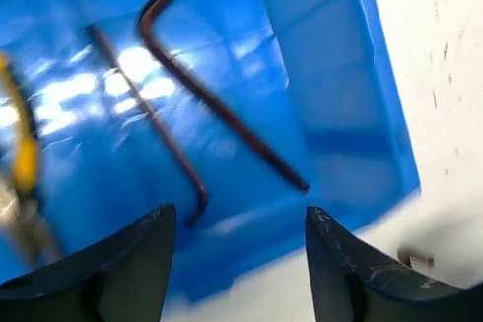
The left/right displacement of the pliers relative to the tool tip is 15 cm to the left.
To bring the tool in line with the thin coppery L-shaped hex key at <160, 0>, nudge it left.
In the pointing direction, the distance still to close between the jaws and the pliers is 6 cm.
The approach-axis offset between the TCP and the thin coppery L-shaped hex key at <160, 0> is 17 cm.
